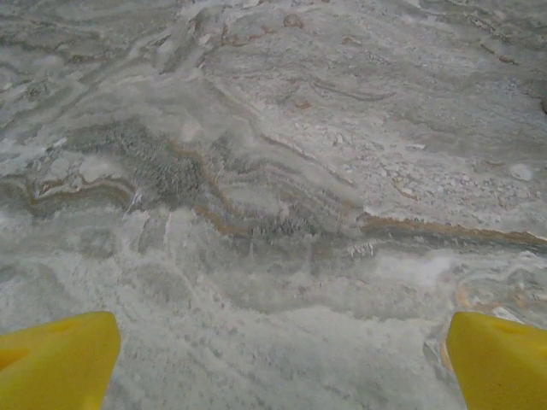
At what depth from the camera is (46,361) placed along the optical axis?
0.068 meters

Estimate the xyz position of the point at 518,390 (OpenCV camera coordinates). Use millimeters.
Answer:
(50, 38, 68)

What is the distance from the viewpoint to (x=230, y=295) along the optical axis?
0.476ft

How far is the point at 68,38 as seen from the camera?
220mm

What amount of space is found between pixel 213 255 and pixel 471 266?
0.382ft

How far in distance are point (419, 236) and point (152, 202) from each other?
0.424 feet

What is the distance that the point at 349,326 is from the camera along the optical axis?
0.455 ft

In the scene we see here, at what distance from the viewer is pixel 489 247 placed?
15.3 centimetres

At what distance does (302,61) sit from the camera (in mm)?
208

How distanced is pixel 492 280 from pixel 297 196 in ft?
0.311

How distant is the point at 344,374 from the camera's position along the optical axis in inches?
5.15

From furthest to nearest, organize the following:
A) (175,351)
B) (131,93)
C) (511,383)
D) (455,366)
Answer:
1. (131,93)
2. (175,351)
3. (455,366)
4. (511,383)

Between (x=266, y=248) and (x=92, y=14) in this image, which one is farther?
(x=92, y=14)

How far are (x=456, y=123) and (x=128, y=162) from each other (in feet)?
0.590

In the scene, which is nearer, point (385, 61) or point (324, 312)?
point (324, 312)

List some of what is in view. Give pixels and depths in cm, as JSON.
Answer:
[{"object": "grey-veined marble-look tabletop", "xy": [282, 128], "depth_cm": 18.5}]

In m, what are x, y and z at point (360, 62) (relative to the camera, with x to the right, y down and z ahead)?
(0.055, -0.088, 0.207)

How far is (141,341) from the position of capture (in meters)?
0.137
